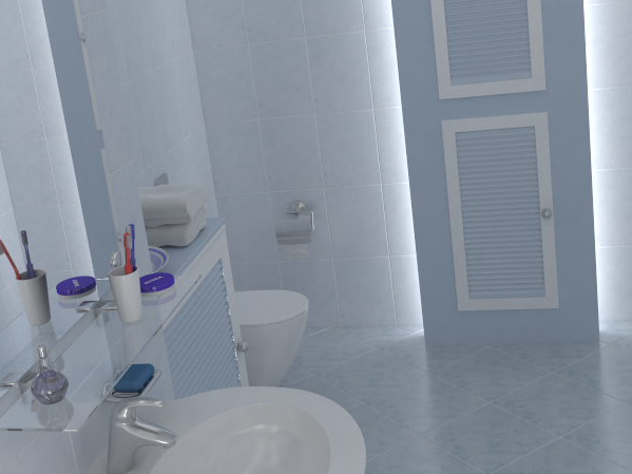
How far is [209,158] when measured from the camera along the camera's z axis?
13.7 feet

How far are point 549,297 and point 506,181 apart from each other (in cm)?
52

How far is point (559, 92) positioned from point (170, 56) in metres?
1.53

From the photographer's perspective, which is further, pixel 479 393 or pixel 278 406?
pixel 479 393

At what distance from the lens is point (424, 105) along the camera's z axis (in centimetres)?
373

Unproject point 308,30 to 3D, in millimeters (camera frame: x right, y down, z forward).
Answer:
(-31, -872, 3916)

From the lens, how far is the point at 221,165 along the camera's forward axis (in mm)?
4189

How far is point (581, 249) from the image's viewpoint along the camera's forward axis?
3819 millimetres

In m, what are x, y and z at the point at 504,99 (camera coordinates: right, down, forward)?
(0.73, -0.53, 3.67)

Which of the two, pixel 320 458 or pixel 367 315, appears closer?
pixel 320 458

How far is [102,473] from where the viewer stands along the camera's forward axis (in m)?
1.76

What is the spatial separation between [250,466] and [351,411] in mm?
1699

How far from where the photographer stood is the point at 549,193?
3.76 meters

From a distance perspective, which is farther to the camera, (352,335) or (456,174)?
(352,335)

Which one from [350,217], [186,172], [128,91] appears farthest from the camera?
[350,217]

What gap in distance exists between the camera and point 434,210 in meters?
3.87

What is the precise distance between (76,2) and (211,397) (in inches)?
34.1

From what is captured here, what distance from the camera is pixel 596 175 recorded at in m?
3.91

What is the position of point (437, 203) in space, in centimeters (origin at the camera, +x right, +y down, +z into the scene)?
(49, -14, 386)

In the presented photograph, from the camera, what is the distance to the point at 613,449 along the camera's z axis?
3194 mm

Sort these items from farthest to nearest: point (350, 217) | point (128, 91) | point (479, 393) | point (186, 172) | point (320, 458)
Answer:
point (350, 217) → point (186, 172) → point (479, 393) → point (128, 91) → point (320, 458)

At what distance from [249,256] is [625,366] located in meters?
1.65

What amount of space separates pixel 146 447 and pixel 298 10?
8.15 feet
